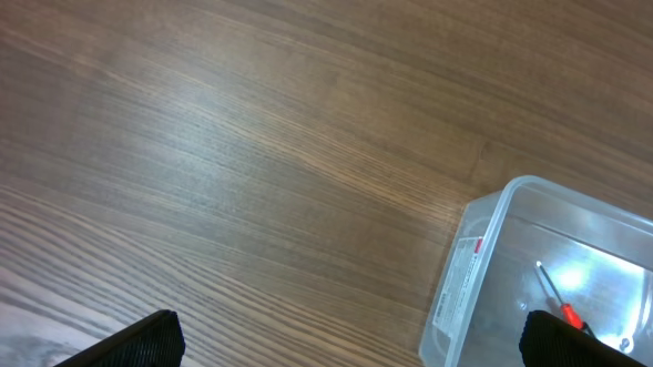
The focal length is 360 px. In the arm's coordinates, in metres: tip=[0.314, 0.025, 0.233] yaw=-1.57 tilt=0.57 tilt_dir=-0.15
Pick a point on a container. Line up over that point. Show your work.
Container: at (626, 266)
Spot straight below the gripper: (329, 263)
Offset right in the image: about 0.309 m
Offset up in the image: about -0.004 m
Image right, in the arm's axes = (cos(yaw), sin(yaw)) = (cos(-1.57), sin(-1.57)) = (0.001, -1.000)
Image up, in the arm's axes = (-sin(yaw), cos(yaw)) = (1.000, 0.001)
Move = offset right * image right + offset up * image up = 0.309 * (0.001, -1.000) + (-0.004) * (1.000, 0.001) = (-0.004, -0.309) m
Goal = tip + move = (0.314, 0.025) + (-0.004, -0.309) = (0.310, -0.284) m
Distance to move = sqrt((-0.004)^2 + (-0.309)^2) = 0.309 m
Already lined up (within 0.02 m)? 0.309 >= 0.02, so no
